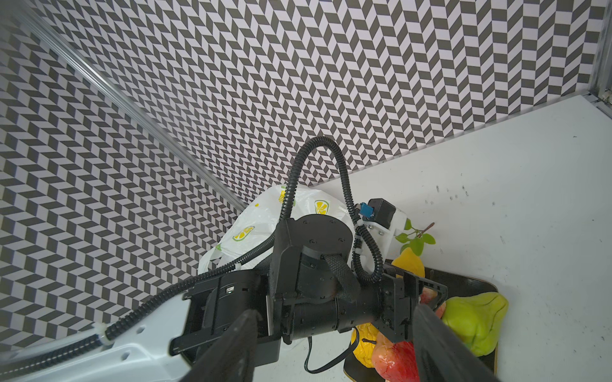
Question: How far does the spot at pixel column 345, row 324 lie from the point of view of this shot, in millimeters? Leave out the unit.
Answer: 213

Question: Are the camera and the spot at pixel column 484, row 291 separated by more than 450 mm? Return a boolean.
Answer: False

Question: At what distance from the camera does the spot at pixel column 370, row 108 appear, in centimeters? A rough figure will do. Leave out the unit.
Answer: 59

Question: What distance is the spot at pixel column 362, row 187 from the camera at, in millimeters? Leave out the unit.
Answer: 601

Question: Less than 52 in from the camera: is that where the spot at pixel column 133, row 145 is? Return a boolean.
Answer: True

